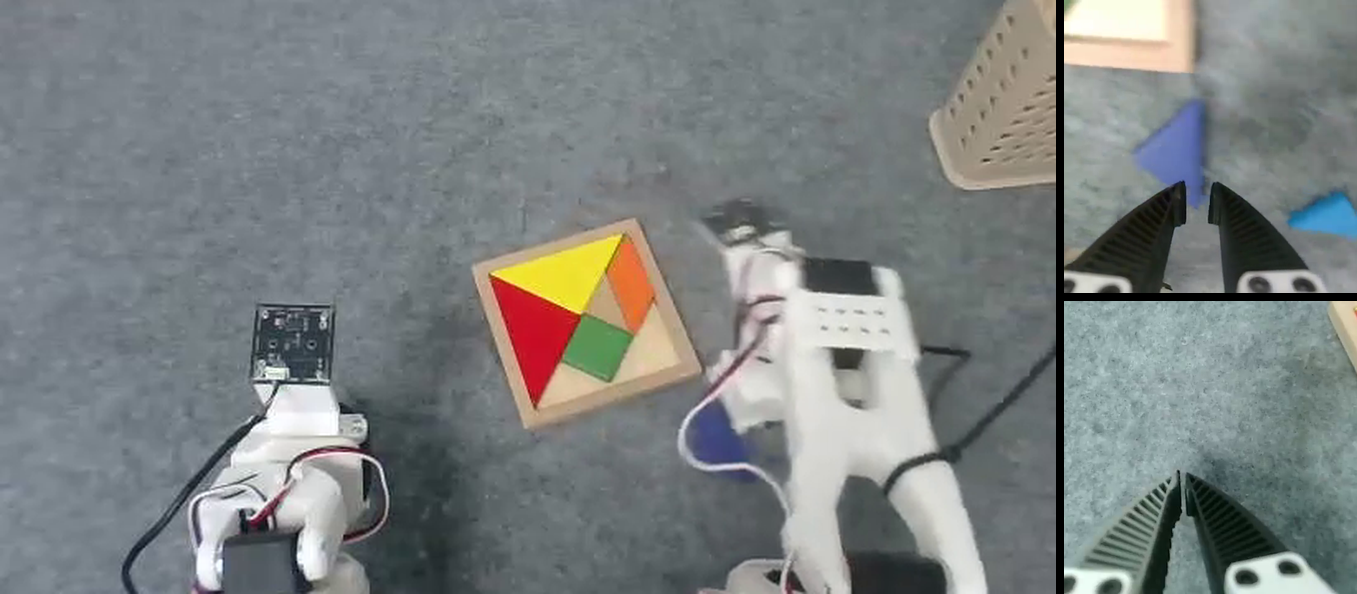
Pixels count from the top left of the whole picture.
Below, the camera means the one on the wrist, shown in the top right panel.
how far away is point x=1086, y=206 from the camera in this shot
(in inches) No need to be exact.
about 7 in

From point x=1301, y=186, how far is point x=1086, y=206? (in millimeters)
about 125 mm

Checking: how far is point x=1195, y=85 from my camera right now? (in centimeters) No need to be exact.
about 13 cm

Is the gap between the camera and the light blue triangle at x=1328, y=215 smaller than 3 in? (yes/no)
no

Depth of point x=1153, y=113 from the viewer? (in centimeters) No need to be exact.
about 14 cm

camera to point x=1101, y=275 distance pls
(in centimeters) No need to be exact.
about 7 cm

